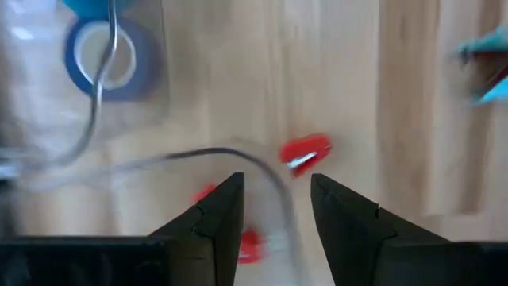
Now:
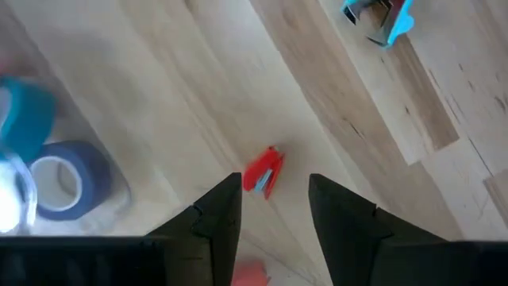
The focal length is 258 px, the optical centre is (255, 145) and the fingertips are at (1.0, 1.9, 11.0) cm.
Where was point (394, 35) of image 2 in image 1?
[491, 96]
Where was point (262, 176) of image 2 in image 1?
[301, 157]
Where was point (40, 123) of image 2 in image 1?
out of view
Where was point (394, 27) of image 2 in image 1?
[495, 88]
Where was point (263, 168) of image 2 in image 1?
[305, 150]
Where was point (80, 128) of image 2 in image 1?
[153, 19]
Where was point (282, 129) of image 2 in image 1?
[342, 123]
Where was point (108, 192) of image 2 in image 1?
[148, 94]
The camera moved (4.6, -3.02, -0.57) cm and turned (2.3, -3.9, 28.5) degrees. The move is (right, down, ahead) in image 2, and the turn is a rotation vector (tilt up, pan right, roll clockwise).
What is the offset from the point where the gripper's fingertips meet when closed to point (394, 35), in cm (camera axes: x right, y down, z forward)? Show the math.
In image 1: (491, 96)
Lens distortion: small
Without the rotation = (491, 96) rotated by (-2.3, 3.9, -28.5) degrees = (467, -12)
Parallax in x = 467 - 394 = 73 px
Pixels from centre = 467 - 255 = 212 px
Depth = (focal length × move right - pixels from centre × move ahead) / parallax = (258 × 4.6 - 212 × (-0.57)) / 73 = (1186.8 - (-120.84)) / 73 = 1307.64 / 73 = 17.9 cm
Right of the camera ≈ 9.8 cm
Down from the camera ≈ -7.7 cm
From the fingertips = (right, down, depth) - fingertips = (9.8, -7.7, 17.9) - (1.0, 1.9, 11.0) = (8.8, -9.6, 6.9) cm
Between the fingers? no
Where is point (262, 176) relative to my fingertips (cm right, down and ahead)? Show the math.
In image 1: (301, 157)
Lens distortion: small
Without the rotation = (301, 157) rotated by (-2.3, 3.9, -28.5) degrees = (321, 139)
Parallax in x = 321 - 262 = 59 px
Pixels from centre = 321 - 255 = 66 px
Depth = (focal length × move right - pixels from centre × move ahead) / parallax = (258 × 4.6 - 66 × (-0.57)) / 59 = (1186.8 - (-37.62)) / 59 = 1224.42 / 59 = 20.8 cm
Right of the camera = (x - centre x) × depth / focal length = (262 - 255) × 20.8 / 258 = 0.6 cm
Down from the camera = (y - centre y) × depth / focal length = (176 - 145) × 20.8 / 258 = 2.5 cm
From the fingertips = (right, down, depth) - fingertips = (0.6, 2.5, 20.8) - (1.0, 1.9, 11.0) = (-0.4, 0.6, 9.8) cm
Between the fingers? no
